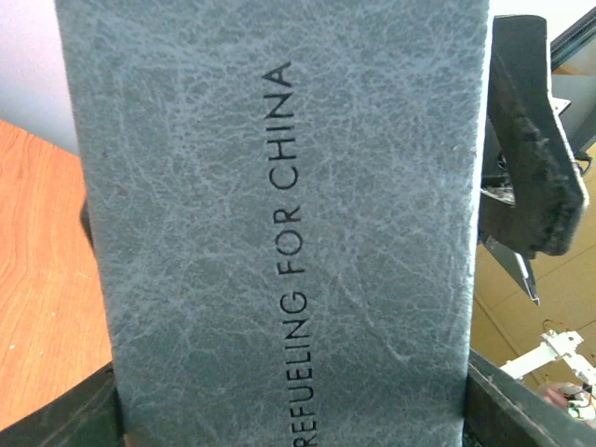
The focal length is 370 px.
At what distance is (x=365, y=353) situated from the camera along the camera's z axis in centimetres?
6.2

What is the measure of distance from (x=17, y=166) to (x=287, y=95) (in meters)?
0.512

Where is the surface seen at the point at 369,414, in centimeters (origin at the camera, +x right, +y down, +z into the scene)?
(1.4, 3.5, 6.7)

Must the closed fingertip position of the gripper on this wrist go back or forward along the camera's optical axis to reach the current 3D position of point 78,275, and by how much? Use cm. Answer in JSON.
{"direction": "forward", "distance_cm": 30.8}

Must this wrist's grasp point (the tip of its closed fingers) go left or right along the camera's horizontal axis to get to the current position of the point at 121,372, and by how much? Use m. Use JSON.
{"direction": "left", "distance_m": 0.031}

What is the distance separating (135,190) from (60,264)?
413 mm

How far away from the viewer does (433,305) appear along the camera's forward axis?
0.062m

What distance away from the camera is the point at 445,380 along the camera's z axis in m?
0.064

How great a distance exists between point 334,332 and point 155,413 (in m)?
0.033

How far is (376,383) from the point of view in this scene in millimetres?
66

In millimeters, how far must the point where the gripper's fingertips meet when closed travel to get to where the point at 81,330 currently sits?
351

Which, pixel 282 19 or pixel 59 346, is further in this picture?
pixel 59 346

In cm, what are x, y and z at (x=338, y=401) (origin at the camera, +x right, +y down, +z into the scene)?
(0.8, 3.1, 6.3)

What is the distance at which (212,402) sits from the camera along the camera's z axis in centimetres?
6.4

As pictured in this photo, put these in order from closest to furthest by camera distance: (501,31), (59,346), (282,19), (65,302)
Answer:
(282,19), (501,31), (59,346), (65,302)

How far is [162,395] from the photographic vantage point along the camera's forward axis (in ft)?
0.199

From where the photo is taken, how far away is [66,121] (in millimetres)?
539

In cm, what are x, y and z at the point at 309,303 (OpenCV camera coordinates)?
(0.2, 1.3, 6.1)

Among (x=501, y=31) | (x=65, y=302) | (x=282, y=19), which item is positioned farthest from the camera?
(x=65, y=302)

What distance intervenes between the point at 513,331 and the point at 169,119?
2.454 meters

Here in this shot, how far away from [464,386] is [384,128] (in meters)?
0.048

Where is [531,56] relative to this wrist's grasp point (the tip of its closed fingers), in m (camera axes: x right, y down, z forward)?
(0.063, -0.081, 0.003)

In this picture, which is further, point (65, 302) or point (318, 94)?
point (65, 302)

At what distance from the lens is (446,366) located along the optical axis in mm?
64

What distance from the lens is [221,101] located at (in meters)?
0.051

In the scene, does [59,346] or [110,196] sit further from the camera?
[59,346]

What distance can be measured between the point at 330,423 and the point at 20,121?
24.93 inches
